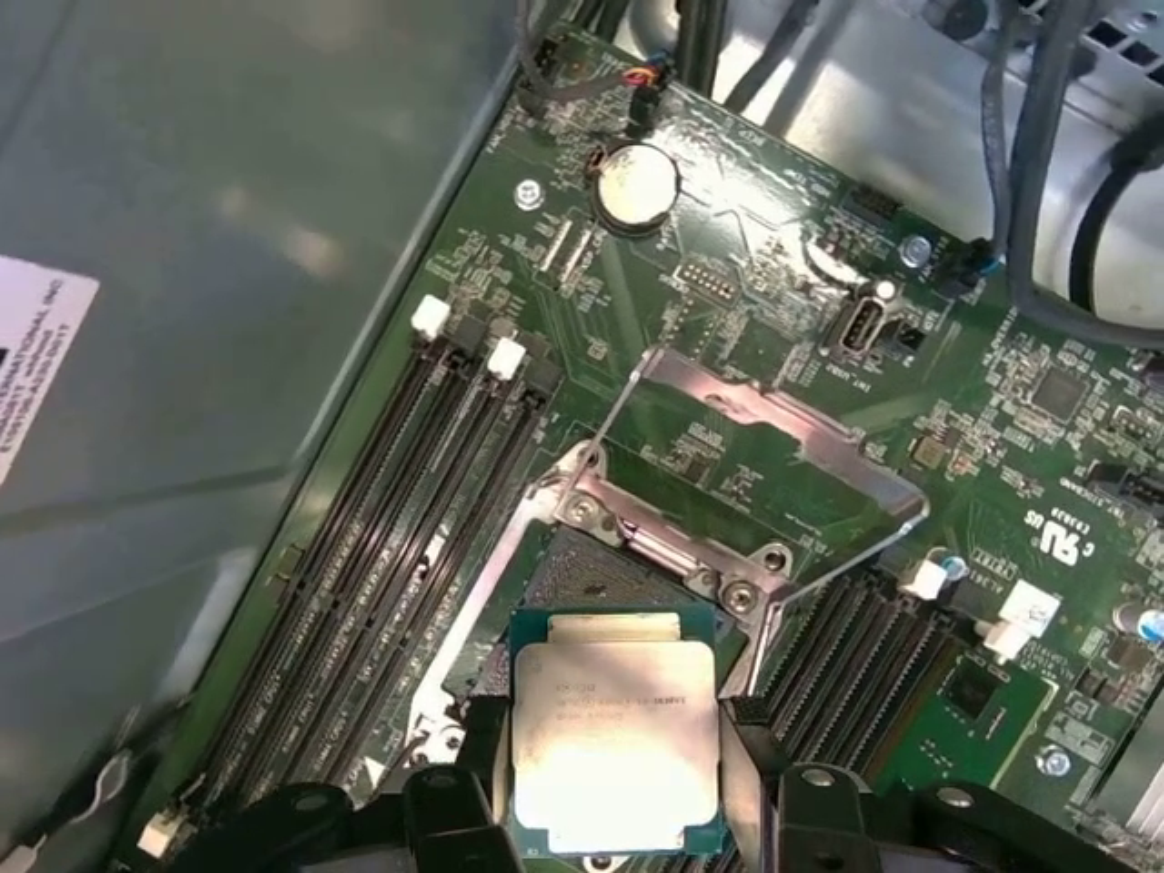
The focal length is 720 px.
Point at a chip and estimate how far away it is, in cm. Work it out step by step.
Pixel: (1061, 391)
Opposite edges: (1046, 414), (1071, 375)
Size in the image = sqrt((1071 - 1046)^2 + (414 - 375)^2) = 46 px
Real size: about 1.2 cm
Distance = focal length * real size / size in the image = 720 * 1.2 / 46 = 18.8 cm
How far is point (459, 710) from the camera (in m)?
0.189
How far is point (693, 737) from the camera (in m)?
0.151
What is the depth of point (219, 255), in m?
0.108
